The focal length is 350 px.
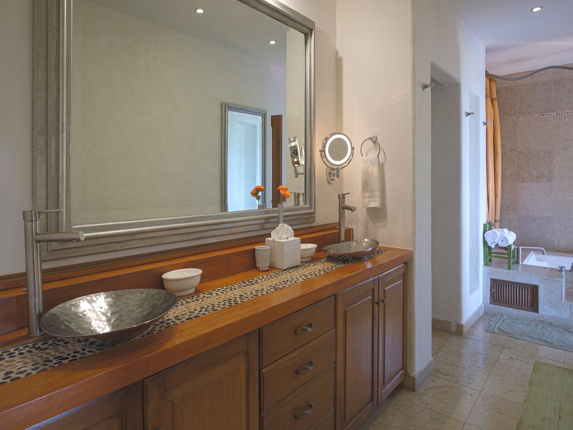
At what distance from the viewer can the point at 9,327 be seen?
1.02m

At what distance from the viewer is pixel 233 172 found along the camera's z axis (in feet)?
5.76

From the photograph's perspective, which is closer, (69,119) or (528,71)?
(69,119)

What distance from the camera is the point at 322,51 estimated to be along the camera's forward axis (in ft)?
7.59

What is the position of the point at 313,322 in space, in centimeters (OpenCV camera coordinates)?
(11, 44, 142)

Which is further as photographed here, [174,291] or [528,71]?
[528,71]

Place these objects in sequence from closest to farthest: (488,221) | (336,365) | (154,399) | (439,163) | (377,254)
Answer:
(154,399) → (336,365) → (377,254) → (439,163) → (488,221)

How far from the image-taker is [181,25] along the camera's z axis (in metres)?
1.54

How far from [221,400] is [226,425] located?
3.6 inches

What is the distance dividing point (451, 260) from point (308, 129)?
1.81 m

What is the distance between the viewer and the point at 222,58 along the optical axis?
1706 millimetres

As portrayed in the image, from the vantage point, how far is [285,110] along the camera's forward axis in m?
2.06

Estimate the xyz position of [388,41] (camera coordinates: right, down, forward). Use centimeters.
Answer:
(65, -110, 220)

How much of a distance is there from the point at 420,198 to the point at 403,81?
2.42ft

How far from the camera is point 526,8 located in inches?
109

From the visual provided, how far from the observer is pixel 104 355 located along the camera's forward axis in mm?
862

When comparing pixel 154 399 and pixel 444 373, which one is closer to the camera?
pixel 154 399

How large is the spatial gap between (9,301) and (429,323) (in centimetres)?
233

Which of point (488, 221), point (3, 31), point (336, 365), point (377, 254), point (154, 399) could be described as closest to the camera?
point (154, 399)

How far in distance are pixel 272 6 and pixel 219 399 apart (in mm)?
1935

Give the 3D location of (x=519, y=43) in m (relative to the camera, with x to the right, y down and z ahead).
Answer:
(2.34, -1.72, 3.51)

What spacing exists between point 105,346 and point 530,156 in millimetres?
5083

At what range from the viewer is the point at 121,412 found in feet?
2.73
